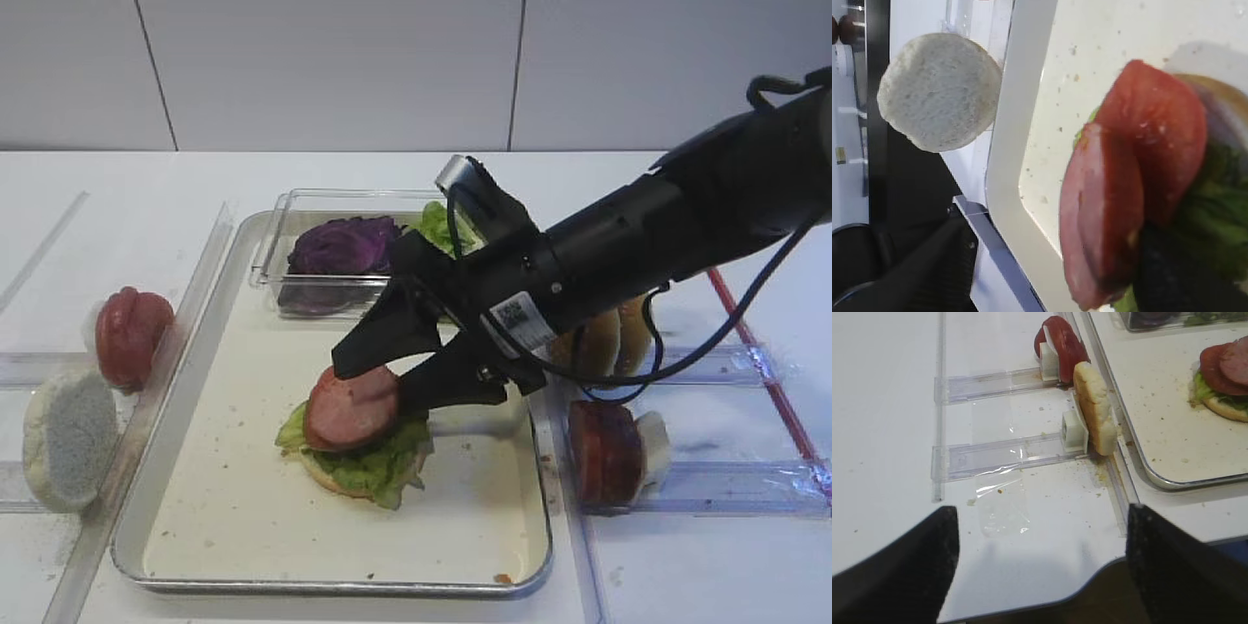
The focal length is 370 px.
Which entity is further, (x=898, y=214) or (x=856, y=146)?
(x=856, y=146)

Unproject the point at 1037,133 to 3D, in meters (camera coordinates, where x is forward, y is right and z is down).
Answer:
(0.259, -0.002, -0.016)

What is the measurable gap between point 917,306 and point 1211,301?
60mm

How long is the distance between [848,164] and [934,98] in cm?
148.0

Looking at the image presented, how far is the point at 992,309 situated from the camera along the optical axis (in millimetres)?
480

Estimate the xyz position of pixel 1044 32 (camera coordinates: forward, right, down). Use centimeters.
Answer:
(23.1, 0.3, -7.7)

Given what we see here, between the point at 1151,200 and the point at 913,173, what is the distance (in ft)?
2.28

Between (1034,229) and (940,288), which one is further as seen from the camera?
(1034,229)

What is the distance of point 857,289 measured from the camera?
0.39 m

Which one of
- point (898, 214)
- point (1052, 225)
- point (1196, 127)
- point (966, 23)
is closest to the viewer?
point (1196, 127)

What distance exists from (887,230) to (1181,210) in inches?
15.67

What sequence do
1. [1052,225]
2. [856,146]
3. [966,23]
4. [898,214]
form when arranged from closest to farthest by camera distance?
[1052,225], [966,23], [898,214], [856,146]

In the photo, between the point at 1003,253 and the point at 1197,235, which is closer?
the point at 1197,235

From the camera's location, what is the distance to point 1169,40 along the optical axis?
0.16 meters

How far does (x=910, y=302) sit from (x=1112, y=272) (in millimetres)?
56

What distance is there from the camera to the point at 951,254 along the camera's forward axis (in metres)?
0.10

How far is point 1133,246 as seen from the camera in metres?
0.11

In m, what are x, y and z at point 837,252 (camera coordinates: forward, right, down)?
(0.420, -0.220, 0.104)

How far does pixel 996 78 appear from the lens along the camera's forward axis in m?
0.28

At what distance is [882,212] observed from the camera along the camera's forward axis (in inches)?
35.17

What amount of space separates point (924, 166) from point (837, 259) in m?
0.31

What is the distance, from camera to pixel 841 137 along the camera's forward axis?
149.6 centimetres

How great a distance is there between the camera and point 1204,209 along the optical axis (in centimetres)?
12.4
